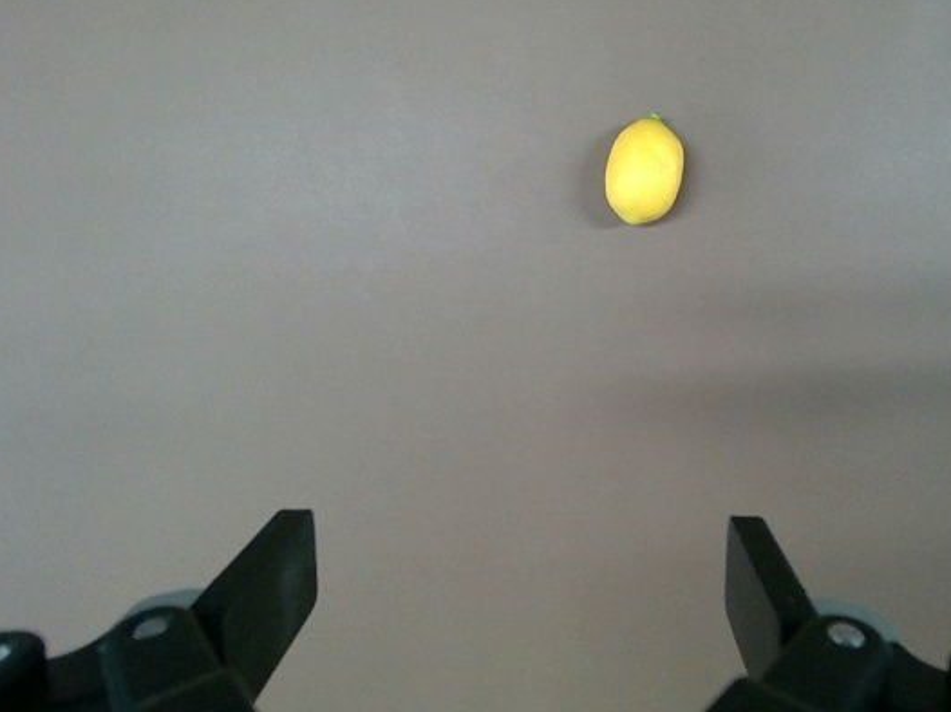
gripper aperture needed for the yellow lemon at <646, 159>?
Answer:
It measures about 6.2 centimetres.
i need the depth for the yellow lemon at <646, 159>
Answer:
56.2 centimetres, roughly.
